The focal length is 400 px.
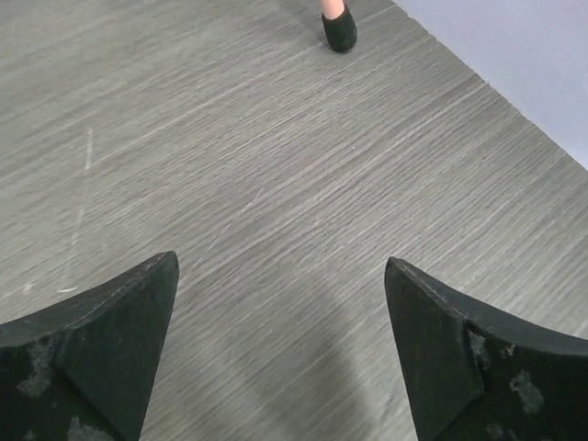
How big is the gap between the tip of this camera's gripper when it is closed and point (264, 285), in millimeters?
53

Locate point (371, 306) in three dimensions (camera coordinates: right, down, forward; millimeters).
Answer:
(39, 43, 199)

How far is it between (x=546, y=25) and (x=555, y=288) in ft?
0.518

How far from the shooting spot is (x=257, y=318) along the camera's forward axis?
192mm

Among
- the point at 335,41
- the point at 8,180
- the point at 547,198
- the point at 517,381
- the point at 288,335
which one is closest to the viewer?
the point at 517,381

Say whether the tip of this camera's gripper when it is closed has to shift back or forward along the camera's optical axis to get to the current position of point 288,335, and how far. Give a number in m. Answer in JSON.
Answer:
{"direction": "forward", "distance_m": 0.041}

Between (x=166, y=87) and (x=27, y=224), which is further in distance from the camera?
(x=166, y=87)

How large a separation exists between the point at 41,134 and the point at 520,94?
30.5 cm

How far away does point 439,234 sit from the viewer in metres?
0.220

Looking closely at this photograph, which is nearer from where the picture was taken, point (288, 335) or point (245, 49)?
point (288, 335)

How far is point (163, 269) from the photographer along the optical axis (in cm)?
13.5

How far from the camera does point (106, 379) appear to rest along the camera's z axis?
92mm

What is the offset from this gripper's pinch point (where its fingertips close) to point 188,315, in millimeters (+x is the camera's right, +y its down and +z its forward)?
(-45, 29, 41)

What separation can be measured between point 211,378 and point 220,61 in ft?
0.643

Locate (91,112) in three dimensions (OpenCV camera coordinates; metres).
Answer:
(-0.122, -0.065, 0.236)

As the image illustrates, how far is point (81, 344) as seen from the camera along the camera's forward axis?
0.265ft

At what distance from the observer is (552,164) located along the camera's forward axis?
247 millimetres

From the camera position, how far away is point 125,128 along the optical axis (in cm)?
23.3

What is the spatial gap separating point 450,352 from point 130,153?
20.0 centimetres

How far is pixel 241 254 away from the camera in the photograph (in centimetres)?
20.5

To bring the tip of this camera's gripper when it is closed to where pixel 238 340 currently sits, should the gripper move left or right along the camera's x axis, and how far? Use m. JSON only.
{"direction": "left", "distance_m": 0.020}

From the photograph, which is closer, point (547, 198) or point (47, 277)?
point (47, 277)

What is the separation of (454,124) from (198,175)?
0.163 m

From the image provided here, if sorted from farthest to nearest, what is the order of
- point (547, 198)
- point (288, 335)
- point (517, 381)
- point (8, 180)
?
1. point (547, 198)
2. point (8, 180)
3. point (288, 335)
4. point (517, 381)

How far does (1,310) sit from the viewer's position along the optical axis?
0.603 ft

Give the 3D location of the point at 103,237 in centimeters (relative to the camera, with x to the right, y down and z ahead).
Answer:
(-9.9, 0.9, 20.3)

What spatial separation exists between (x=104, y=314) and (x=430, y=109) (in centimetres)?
23.3
